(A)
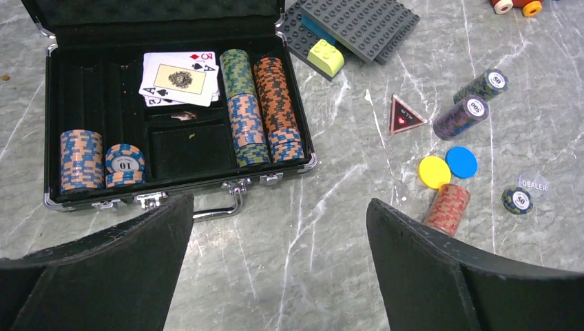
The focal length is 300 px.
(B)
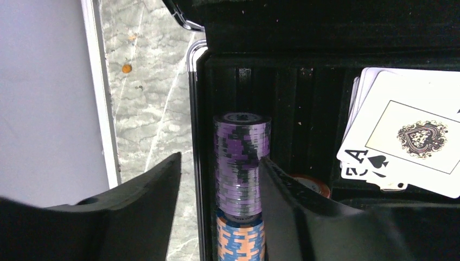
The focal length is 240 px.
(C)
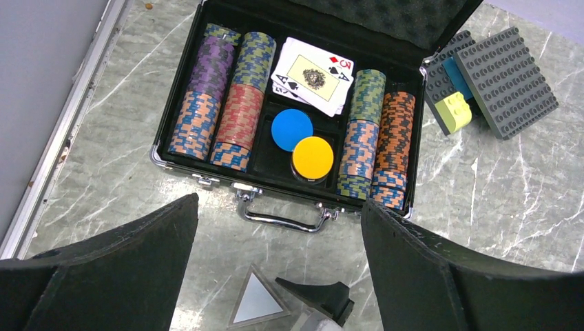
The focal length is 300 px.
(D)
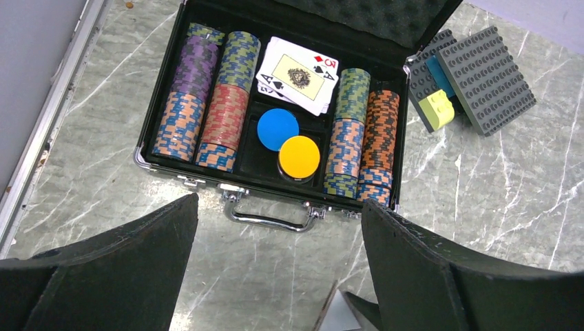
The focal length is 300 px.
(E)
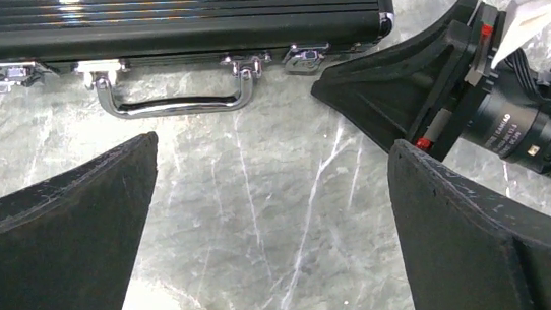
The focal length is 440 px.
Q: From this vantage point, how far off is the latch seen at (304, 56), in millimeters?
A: 300 mm
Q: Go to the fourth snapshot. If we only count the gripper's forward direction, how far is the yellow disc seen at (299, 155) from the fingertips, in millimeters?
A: 150 mm
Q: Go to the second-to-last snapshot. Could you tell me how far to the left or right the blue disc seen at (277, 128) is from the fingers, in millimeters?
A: 11 mm to the left
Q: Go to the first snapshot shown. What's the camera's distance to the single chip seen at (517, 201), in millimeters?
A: 429 mm
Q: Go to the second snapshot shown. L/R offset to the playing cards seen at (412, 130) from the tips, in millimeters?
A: 124 mm to the right
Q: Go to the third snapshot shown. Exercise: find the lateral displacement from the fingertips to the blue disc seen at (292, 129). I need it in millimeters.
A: 6 mm to the right
